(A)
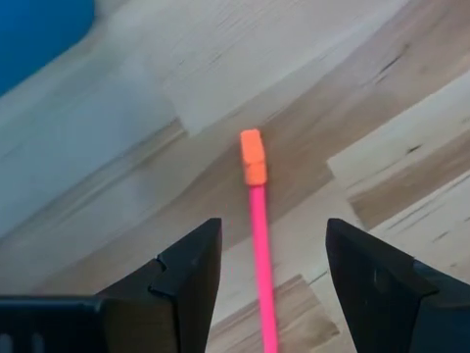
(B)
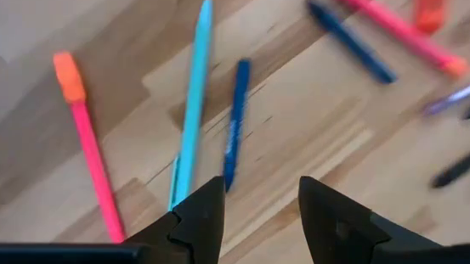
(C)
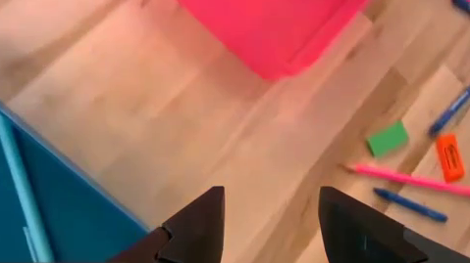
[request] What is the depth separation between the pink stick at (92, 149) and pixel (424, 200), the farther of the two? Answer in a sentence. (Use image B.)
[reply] Relative to the pink stick at (92, 149), pixel (424, 200) is further back by 8.2 cm.
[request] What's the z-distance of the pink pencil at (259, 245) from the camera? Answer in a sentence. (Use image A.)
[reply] In camera coordinates, the pink pencil at (259, 245) has a depth of 15.3 cm.
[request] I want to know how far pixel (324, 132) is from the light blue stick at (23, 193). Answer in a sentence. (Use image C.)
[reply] The vector from pixel (324, 132) to the light blue stick at (23, 193) has a length of 25.5 cm.
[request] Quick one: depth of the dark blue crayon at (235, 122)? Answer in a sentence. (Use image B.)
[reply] From the lens, the dark blue crayon at (235, 122) is about 17.6 cm away.
